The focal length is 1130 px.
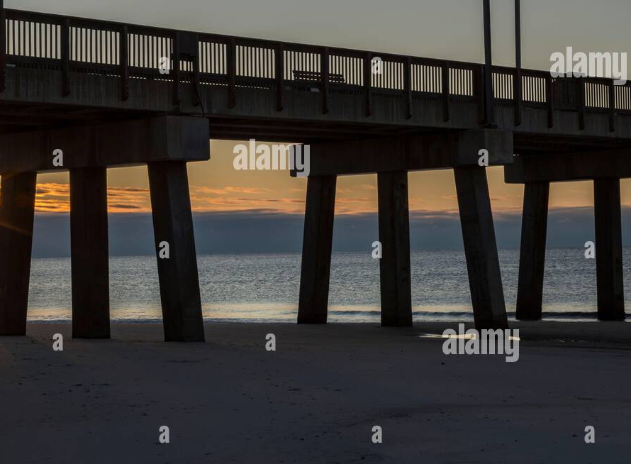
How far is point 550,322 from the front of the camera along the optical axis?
142ft

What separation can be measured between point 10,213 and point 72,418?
16383 millimetres

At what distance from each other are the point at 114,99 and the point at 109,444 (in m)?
13.5

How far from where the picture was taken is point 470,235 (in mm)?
35207

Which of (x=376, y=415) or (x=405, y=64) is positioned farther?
(x=405, y=64)

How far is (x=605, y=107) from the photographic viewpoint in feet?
129

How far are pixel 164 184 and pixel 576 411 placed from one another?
44.7ft

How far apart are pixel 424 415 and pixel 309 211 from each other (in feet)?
78.9

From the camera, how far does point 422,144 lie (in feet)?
116

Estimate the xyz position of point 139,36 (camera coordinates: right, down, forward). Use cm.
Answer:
(-413, -457, 2626)

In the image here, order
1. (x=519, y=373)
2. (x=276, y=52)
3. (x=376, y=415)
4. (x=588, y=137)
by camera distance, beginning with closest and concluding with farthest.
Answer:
(x=376, y=415), (x=519, y=373), (x=276, y=52), (x=588, y=137)

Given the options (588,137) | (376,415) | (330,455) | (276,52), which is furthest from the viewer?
(588,137)

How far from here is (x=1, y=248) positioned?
30385 millimetres

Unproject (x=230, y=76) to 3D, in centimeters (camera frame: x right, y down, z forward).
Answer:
(-210, -385, 2787)

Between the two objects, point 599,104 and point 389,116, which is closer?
point 389,116

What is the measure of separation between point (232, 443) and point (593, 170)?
110 feet

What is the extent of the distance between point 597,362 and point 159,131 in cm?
1106

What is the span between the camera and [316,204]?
3915 cm

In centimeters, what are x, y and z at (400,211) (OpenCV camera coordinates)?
(282, -67, 3751)

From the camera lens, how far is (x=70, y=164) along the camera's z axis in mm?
28534

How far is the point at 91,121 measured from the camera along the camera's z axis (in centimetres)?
2802

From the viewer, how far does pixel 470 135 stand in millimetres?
34218

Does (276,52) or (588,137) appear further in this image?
(588,137)
